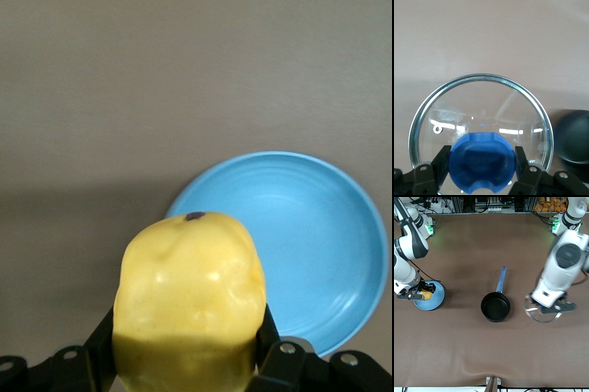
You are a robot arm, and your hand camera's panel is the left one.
### What depth would a depth sensor at the camera report for the blue plate located at (318, 249)?
a: 15 cm
b: 28 cm
b

### How far is the surface at (196, 204) from where the picture was taken?
a: 28 cm
b: 13 cm
c: 19 cm
d: 9 cm
a

### What distance separates the potato located at (189, 305) from the camera?
a: 12 cm
b: 7 cm
a

### Find the depth of the surface at (217, 215).
a: 14 cm
b: 22 cm
c: 34 cm
a

### Please tell me the depth of the surface at (301, 98) as seen from the camera.
a: 6 cm
b: 27 cm
c: 10 cm
d: 17 cm
b

### Which one's further back, the surface at (212, 144) or the surface at (75, 381)?
a: the surface at (212, 144)
b: the surface at (75, 381)
a

### Which of these two is further from the camera: the surface at (359, 131), the surface at (89, 313)?
a: the surface at (89, 313)
b: the surface at (359, 131)
a

### Please give distance of the blue plate located at (318, 249) from the potato located at (189, 305).
a: 10 cm
b: 87 cm
c: 20 cm
d: 42 cm
c

